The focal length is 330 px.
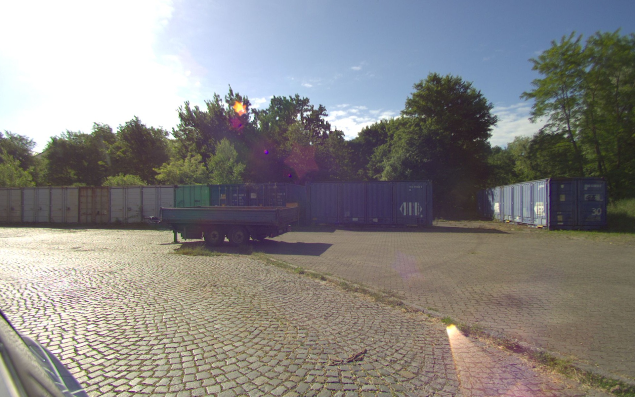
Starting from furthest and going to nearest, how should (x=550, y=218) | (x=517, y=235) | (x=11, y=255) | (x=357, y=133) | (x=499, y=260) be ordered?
(x=357, y=133) → (x=550, y=218) → (x=517, y=235) → (x=11, y=255) → (x=499, y=260)

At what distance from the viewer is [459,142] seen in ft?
113

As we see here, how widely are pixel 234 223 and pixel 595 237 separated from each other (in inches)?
527

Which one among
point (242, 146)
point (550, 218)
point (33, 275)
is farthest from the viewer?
point (242, 146)

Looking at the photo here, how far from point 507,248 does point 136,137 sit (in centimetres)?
4474

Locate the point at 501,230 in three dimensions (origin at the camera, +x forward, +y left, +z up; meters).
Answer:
(15.69, -8.99, -1.54)

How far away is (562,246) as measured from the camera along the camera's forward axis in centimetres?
1023

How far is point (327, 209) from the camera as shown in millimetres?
19215

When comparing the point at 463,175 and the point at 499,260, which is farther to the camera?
the point at 463,175

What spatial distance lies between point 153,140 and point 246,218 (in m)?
39.1

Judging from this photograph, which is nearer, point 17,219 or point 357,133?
point 17,219

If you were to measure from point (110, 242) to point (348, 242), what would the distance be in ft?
31.7

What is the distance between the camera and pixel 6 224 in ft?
77.5

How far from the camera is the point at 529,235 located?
44.8 feet

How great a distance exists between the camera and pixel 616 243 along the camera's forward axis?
35.1 feet

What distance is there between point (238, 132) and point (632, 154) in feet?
126

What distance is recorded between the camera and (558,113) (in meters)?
30.3

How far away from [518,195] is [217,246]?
1850cm

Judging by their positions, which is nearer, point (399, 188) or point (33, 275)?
point (33, 275)

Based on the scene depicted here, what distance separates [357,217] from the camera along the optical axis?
1883cm

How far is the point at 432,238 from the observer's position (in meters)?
13.1

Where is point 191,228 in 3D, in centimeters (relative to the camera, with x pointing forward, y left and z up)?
(1266, 464, -114)

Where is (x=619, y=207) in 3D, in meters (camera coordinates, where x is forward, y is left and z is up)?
(19.97, -18.60, -0.63)
